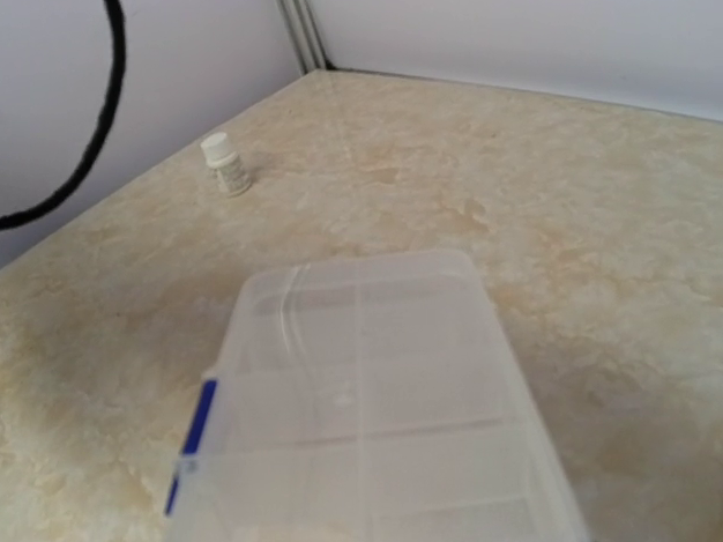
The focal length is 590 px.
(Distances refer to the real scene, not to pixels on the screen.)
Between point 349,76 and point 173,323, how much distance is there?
471mm

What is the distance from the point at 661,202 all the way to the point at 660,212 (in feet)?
0.04

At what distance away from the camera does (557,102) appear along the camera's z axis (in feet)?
1.84

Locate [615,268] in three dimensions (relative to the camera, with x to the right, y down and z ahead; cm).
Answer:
(16.4, -0.2, 36.4)

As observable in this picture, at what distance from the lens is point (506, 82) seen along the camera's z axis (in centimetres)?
66.4

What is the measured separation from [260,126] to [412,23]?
0.23 m

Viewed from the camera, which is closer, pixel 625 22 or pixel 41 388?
pixel 41 388

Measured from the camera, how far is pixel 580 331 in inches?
13.10

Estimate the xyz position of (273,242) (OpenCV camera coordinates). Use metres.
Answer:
(-0.076, -0.025, 0.501)

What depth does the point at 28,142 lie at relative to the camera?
2.143 feet

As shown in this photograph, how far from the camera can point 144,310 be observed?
47.4 centimetres

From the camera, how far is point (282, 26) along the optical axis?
0.85 m

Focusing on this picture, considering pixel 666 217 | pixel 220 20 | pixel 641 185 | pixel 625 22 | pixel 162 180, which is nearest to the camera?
pixel 666 217

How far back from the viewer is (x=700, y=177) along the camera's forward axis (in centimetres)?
41.0

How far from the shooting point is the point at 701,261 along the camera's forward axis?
346 mm

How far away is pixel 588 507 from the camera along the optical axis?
25.0 cm

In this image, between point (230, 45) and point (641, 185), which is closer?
point (641, 185)

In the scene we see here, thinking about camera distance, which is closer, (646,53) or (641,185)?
(641,185)

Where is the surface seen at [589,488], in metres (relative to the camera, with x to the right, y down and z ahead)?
(0.107, 0.102, 0.257)

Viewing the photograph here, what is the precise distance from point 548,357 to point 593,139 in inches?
9.95

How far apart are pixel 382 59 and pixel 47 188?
480 millimetres

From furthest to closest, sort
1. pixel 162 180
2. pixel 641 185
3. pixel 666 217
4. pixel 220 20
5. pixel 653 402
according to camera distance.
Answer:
pixel 220 20
pixel 162 180
pixel 641 185
pixel 666 217
pixel 653 402

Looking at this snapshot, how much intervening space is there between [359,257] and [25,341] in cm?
31.6
